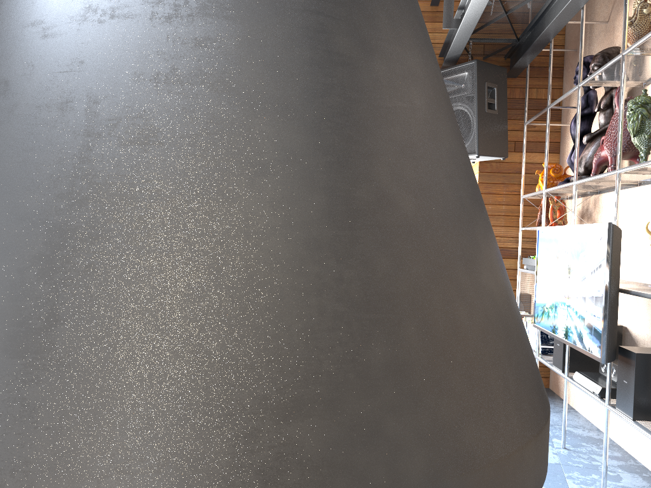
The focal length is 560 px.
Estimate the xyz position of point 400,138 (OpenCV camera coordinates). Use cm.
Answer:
(9, -13, 71)

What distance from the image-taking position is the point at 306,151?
0.63 meters

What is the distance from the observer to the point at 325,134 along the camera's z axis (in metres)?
0.65

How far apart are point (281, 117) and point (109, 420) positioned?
35cm

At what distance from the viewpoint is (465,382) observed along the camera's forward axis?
64 centimetres

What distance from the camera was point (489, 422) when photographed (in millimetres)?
648

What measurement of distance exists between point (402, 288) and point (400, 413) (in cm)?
13

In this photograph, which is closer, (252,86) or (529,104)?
(252,86)

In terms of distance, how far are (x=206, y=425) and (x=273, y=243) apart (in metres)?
0.19

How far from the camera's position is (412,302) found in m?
0.63

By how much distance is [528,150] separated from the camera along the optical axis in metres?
4.69

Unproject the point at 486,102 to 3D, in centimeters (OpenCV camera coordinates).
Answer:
(117, -102, 410)

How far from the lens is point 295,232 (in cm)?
59

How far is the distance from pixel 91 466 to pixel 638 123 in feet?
8.86

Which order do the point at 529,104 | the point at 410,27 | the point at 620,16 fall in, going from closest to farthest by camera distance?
the point at 410,27 → the point at 620,16 → the point at 529,104

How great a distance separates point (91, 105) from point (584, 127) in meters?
3.64

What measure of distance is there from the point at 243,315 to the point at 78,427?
173 mm

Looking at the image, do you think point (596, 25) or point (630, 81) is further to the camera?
point (596, 25)

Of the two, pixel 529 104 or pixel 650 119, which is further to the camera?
pixel 529 104

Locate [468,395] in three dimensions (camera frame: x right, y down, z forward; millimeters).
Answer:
(163, 173, 639)

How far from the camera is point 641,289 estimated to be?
2725mm

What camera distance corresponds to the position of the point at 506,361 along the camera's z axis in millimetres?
723

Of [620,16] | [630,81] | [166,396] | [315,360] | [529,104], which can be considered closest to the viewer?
[166,396]
